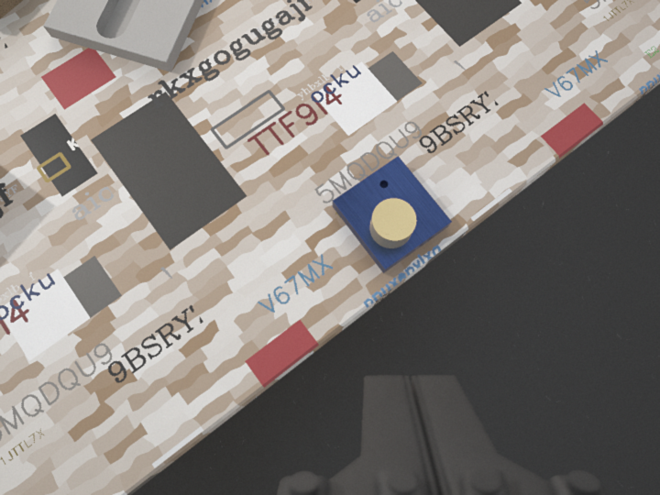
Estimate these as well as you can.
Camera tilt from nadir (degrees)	15
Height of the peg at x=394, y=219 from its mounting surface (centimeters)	2
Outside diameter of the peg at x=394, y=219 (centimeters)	3
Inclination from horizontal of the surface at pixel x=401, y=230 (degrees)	0
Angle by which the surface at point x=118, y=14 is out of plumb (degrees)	89
